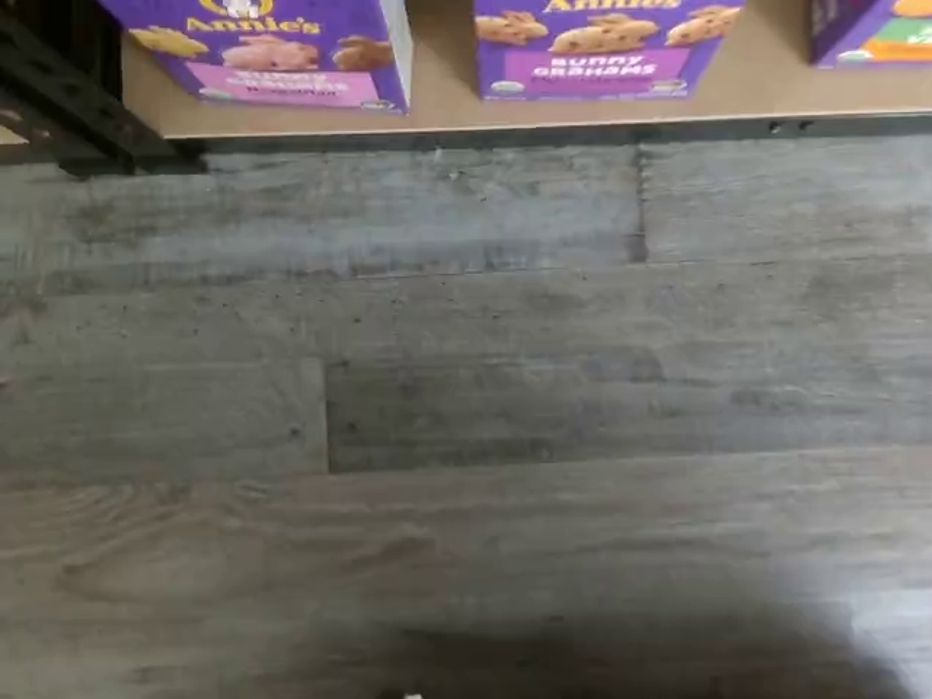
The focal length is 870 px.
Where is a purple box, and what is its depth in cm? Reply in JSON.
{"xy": [545, 50], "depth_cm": 49.8}
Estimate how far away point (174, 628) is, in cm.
63.8
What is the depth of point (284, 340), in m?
0.65
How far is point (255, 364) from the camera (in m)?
0.65
